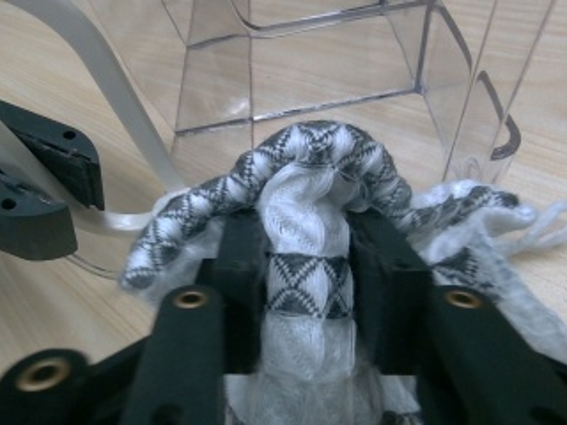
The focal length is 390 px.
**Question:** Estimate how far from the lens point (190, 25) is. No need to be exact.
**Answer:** 10 inches

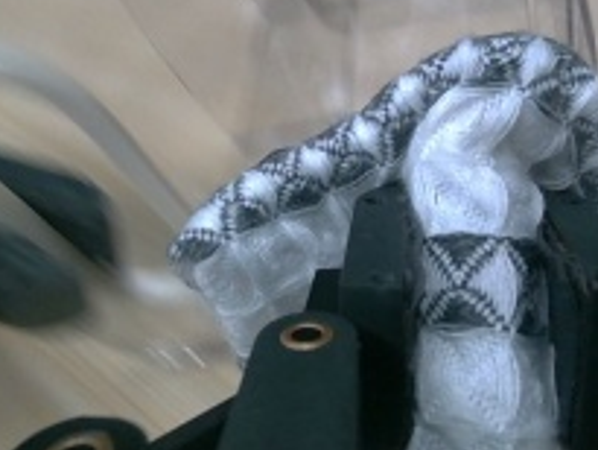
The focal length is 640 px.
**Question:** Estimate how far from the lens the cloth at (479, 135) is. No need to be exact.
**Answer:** 3 inches

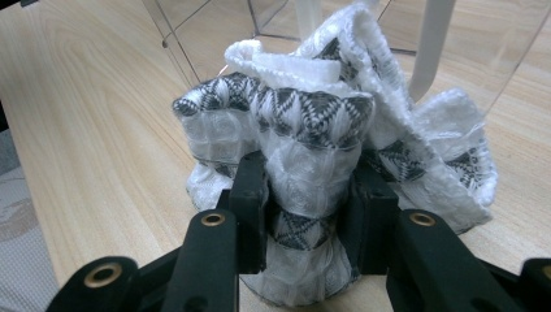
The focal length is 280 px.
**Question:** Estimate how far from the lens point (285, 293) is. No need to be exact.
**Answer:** 3 inches

